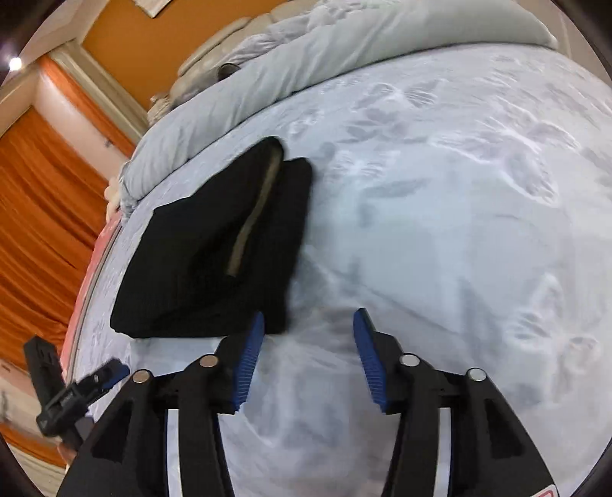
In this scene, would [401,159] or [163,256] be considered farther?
[163,256]

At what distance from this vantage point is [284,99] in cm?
51.1

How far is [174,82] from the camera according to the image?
1.32 m

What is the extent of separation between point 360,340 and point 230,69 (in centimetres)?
117.7

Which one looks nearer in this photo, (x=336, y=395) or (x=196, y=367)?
(x=196, y=367)

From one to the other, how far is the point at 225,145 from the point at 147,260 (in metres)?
0.39

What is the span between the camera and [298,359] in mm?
142

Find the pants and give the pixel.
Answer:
(214, 245)

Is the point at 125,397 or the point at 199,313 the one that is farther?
the point at 199,313

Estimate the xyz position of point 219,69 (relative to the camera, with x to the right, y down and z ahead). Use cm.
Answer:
(-38.9, -83.5, 75.2)

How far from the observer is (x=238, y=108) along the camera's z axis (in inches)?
21.58

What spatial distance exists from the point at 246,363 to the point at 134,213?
1.09 meters

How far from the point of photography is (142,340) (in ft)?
0.86

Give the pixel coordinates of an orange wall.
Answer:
[161, 42]

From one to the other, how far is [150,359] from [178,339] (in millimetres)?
70

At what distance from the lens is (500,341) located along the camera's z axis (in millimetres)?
86

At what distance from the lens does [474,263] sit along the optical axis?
115 mm

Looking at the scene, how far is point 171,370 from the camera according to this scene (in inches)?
7.80

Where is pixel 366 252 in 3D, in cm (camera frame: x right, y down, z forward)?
(4.0, -0.4, 15.9)
